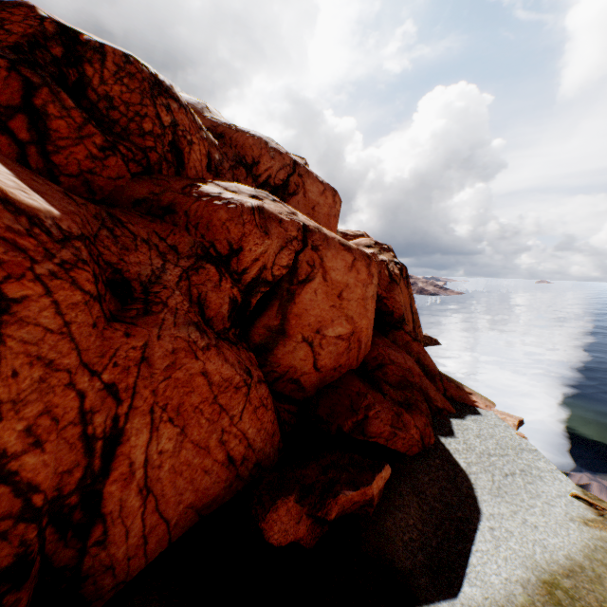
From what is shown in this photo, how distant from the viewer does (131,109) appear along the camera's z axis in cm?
1500

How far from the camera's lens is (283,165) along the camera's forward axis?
97.5 feet

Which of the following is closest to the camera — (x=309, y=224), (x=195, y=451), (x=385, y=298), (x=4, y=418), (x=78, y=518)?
(x=4, y=418)

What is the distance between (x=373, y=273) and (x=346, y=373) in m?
7.75

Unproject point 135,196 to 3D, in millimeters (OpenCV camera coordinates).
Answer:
(-8013, -5078, 14445)

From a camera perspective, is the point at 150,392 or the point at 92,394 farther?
the point at 150,392

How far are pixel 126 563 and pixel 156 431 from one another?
3.62 meters

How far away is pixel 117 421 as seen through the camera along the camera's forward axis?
349 inches

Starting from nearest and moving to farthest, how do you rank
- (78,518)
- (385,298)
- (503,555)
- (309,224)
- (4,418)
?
1. (4,418)
2. (78,518)
3. (503,555)
4. (309,224)
5. (385,298)

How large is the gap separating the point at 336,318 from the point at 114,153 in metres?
14.8

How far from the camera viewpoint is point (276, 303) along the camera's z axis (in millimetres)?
18031

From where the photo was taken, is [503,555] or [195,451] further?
[503,555]

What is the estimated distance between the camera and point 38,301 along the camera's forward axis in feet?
22.3

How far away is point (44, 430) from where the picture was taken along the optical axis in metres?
7.05

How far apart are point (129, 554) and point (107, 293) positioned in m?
7.80

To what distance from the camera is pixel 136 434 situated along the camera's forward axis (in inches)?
367

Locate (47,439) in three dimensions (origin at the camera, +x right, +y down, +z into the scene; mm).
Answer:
(-5974, 3181, 7094)

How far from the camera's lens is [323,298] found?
64.7 ft

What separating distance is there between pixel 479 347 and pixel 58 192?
2158 inches

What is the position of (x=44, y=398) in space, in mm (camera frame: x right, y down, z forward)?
(-6016, 2211, 7039)

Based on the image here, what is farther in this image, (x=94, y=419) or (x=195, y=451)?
(x=195, y=451)

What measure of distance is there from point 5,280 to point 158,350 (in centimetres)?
475

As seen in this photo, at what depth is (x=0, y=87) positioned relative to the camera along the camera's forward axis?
37.1ft
